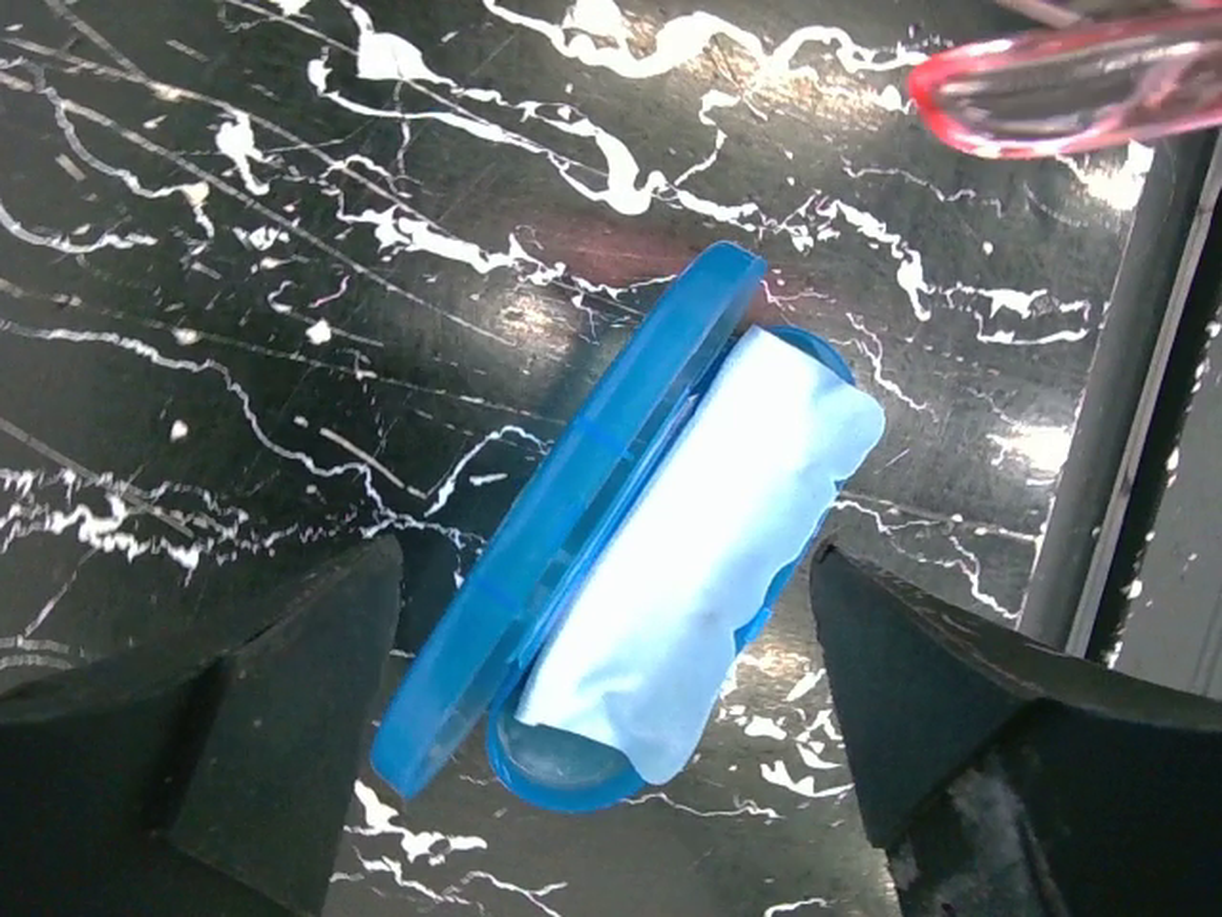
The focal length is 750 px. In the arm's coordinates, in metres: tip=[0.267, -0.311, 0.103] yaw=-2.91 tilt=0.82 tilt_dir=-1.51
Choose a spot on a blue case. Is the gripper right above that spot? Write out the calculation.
Blue case: at (468, 673)
Going straight down, the gripper lands at: (588, 543)
Gap right in the picture ≈ -0.027 m
Gap up in the picture ≈ -0.029 m
Picture right, in the arm's axes = (cos(yaw), sin(yaw)) = (cos(-2.91), sin(-2.91)) = (-0.973, -0.230)
Picture up, in the arm's axes = (-sin(yaw), cos(yaw)) = (0.230, -0.973)
Move = gap right · picture right + gap up · picture up = -0.027 · (-0.973, -0.230) + (-0.029) · (0.230, -0.973) = (0.020, 0.034) m
New position = tip + move = (0.267, -0.311) + (0.020, 0.034) = (0.287, -0.277) m
Length of the move = √(0.020² + 0.034²) = 0.039 m
Lined up (within 0.02 m)? 0.039 ≥ 0.02, so no
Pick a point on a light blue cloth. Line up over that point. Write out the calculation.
Light blue cloth: at (631, 673)
Going straight down, the gripper lands at: (588, 543)
Gap right in the picture ≈ 0.020 m
Gap up in the picture ≈ -0.048 m
Picture right, in the arm's axes = (cos(yaw), sin(yaw)) = (cos(-2.91), sin(-2.91)) = (-0.973, -0.230)
Picture up, in the arm's axes = (-sin(yaw), cos(yaw)) = (0.230, -0.973)
Move = gap right · picture right + gap up · picture up = 0.020 · (-0.973, -0.230) + (-0.048) · (0.230, -0.973) = (-0.031, 0.042) m
New position = tip + move = (0.267, -0.311) + (-0.031, 0.042) = (0.236, -0.269) m
Length of the move = √((-0.031)² + 0.042²) = 0.052 m
Lined up already (within 0.02 m)? 0.052 ≥ 0.02, so no
